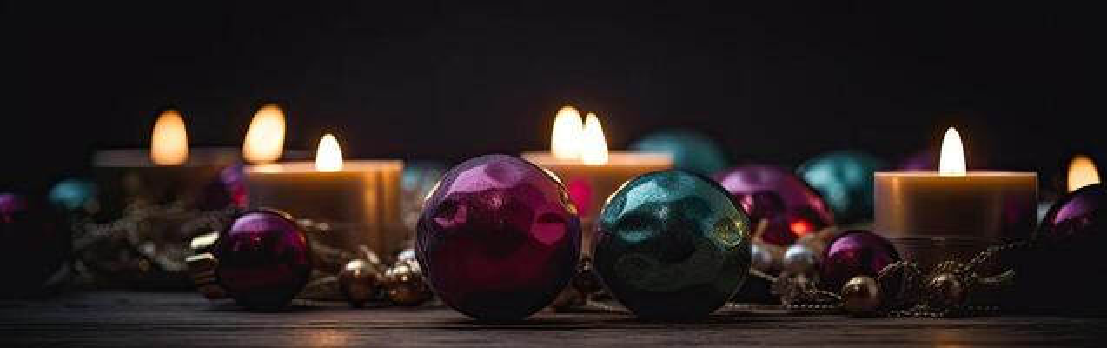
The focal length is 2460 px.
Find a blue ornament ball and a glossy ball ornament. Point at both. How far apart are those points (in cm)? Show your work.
Blue ornament ball: at (671, 246), depth: about 96.0 cm
Glossy ball ornament: at (499, 239), depth: about 95.0 cm
Gap across the image: about 6.7 cm
Depth gap = 96.0 - 95.0 = 1.0 cm
Total distance = sqrt(gap across the image^2 + depth gap^2) = sqrt(6.7^2 + 1.0^2) = 6.8 cm
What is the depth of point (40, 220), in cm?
111.0
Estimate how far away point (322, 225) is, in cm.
109.2
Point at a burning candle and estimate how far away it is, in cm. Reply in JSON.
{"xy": [953, 207], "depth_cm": 99.9}
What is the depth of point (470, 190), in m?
0.955
